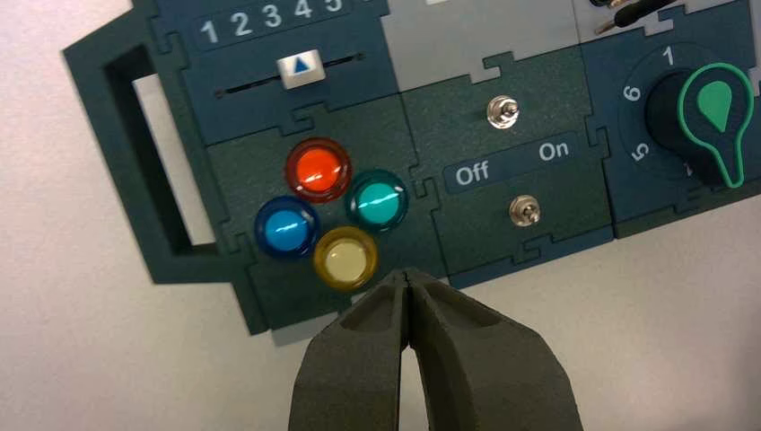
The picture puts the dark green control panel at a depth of 19.1 cm.
